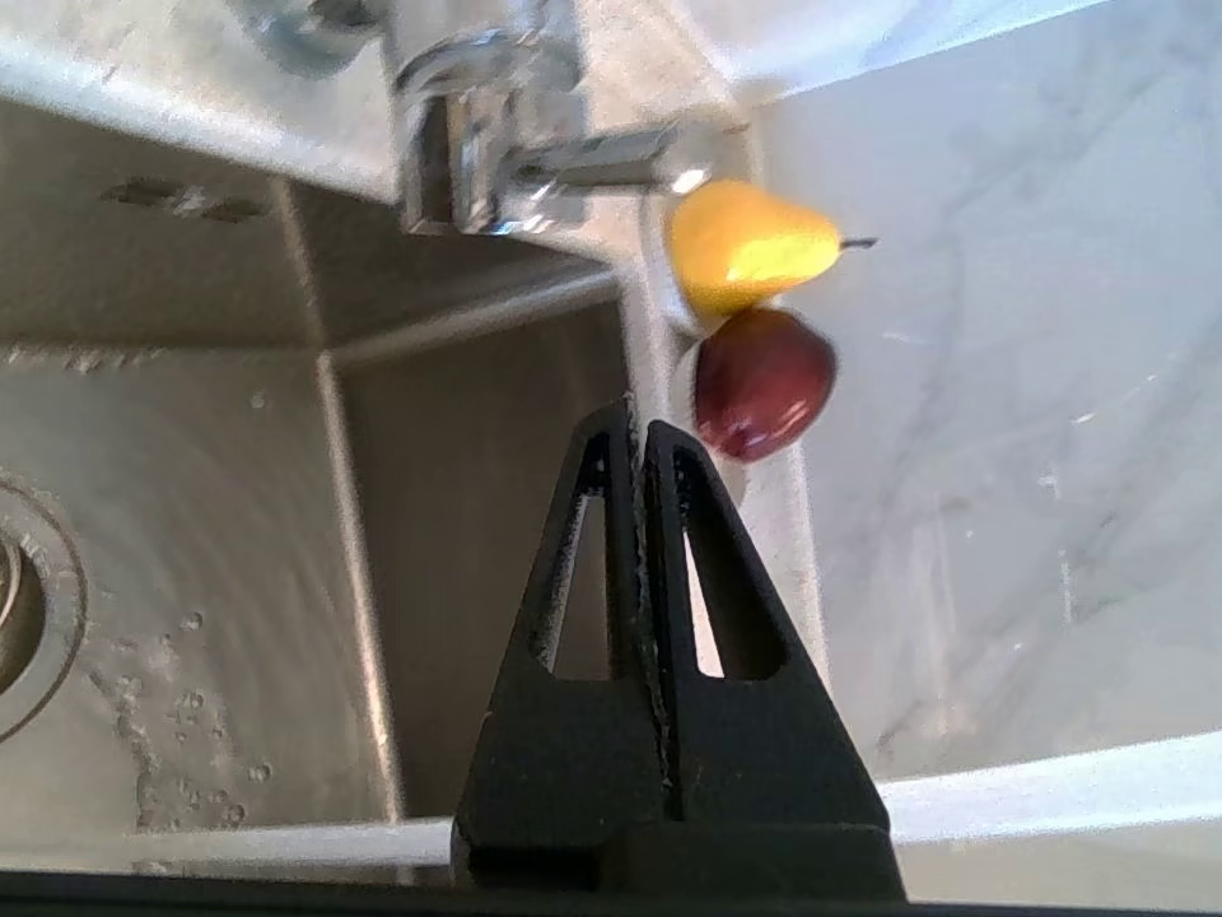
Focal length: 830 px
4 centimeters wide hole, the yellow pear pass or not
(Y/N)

N

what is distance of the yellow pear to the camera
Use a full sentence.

From the viewpoint of this photo, the yellow pear is 48.0 centimeters away.

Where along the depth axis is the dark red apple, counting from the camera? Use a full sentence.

From where the picture was taken, the dark red apple is about 47.2 centimeters away.

